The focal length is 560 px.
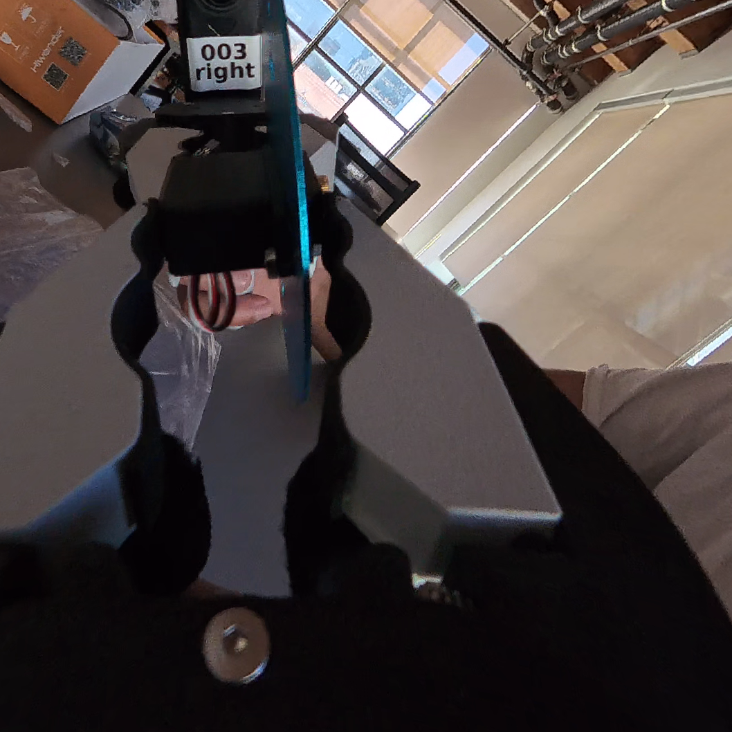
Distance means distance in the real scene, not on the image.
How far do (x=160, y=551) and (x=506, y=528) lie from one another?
163 mm

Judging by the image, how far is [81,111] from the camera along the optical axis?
0.427 metres

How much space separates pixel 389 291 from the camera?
0.103m

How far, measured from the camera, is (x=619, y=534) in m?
0.075

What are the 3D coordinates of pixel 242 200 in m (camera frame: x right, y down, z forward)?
(-0.029, -0.039, 0.122)

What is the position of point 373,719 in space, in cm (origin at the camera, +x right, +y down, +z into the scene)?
(-0.1, 2.7, 5.3)

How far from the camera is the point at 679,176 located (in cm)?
349.7

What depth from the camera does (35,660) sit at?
0.049 m

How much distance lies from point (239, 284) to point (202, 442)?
8.0 cm

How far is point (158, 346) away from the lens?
0.968 ft

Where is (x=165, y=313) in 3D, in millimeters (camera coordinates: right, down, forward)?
(-125, -33, 324)

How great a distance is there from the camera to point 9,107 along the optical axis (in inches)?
12.59

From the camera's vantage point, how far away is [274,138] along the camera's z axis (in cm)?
12.3

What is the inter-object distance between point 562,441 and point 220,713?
53 mm

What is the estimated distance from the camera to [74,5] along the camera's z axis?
1.114ft
